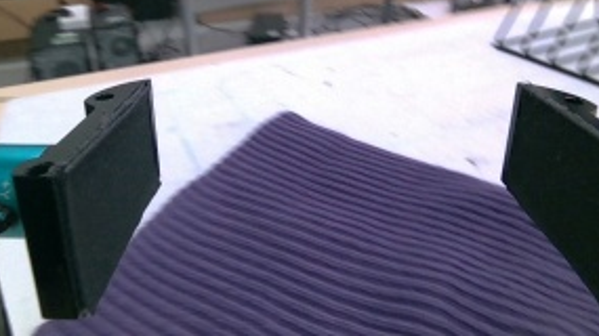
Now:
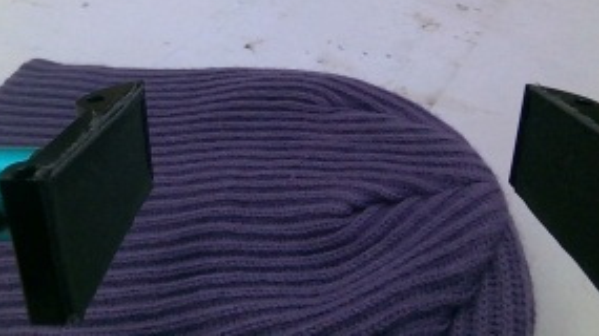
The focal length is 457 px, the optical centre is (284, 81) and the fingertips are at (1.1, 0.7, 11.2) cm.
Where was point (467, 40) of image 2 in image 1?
out of view
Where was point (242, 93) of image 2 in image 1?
[470, 197]
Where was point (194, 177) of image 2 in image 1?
[415, 251]
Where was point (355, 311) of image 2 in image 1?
out of view
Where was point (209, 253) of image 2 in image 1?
[422, 321]
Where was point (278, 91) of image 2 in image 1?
[506, 206]
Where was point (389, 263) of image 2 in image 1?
out of view
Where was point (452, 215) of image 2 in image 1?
out of view
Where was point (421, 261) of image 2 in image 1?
out of view
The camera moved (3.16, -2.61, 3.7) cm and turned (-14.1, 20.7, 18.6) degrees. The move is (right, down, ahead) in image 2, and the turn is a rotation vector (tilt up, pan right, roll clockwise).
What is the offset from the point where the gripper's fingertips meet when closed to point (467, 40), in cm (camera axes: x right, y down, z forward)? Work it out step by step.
Same point in image 1: out of view, so can't triangulate
Depth by eye ≈ 27.3 cm
Right of the camera = (x − centre x) × depth / focal length = (467 − 284) × 27.3 / 457 = 10.9 cm
Down from the camera = (y − centre y) × depth / focal length = (40 − 81) × 27.3 / 457 = -2.4 cm
From the fingertips = (right, down, depth) − fingertips = (10.9, -2.4, 27.3) − (1.1, 0.7, 11.2) = (9.8, -3.1, 16.1) cm
Would the fingertips close on that exact spot? no
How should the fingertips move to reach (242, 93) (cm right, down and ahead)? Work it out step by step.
Same point in image 1: (470, 197)
Lens distortion: small
Corrected for the turn = (470, 197) rotated by (14.1, -20.7, -18.6) degrees = (303, 45)
Shift in x = 303 − 242 = 61 px
Pixels from centre = 303 − 284 = 19 px
Depth = (focal length × move right − pixels from centre × move ahead) / shift = (457 × 3.16 − 19 × 3.7) / 61 = (1444.12 − 70.3) / 61 = 1373.82 / 61 = 22.5 cm
Right of the camera = (x − centre x) × depth / focal length = (242 − 284) × 22.5 / 457 = -2.1 cm
Down from the camera = (y − centre y) × depth / focal length = (93 − 81) × 22.5 / 457 = 0.6 cm
From the fingertips = (right, down, depth) − fingertips = (-2.1, 0.6, 22.5) − (1.1, 0.7, 11.2) = (-3.2, -0.1, 11.3) cm
Would the fingertips close on that exact spot? no
